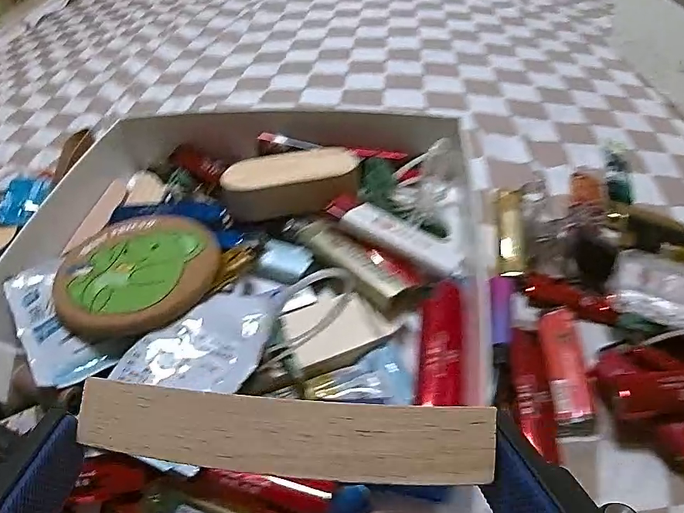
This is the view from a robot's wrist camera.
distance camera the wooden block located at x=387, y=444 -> Approximately 9.5 cm.
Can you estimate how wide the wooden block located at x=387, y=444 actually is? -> Approximately 1.7 cm.
